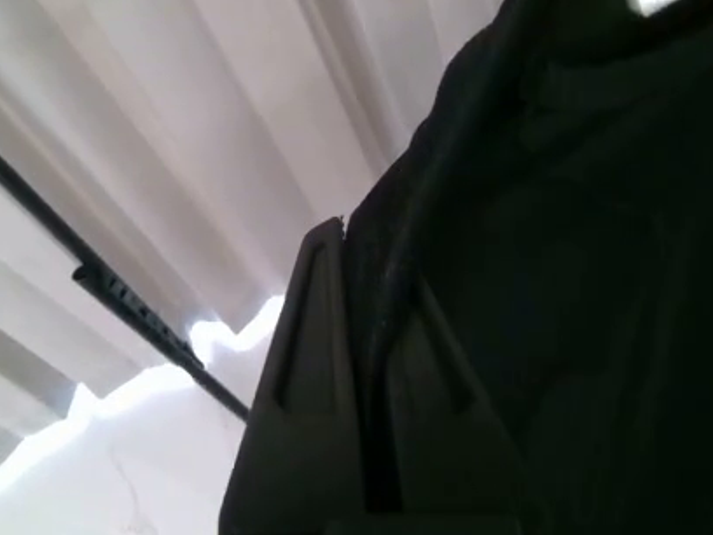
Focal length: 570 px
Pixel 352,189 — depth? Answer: Approx. 130.7 centimeters
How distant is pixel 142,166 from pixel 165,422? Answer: Approx. 60.5 centimeters
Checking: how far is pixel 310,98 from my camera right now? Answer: Approx. 112.2 centimeters
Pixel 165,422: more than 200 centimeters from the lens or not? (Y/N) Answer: N
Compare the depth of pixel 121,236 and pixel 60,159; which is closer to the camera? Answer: Pixel 60,159
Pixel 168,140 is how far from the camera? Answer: Approx. 105.7 centimeters
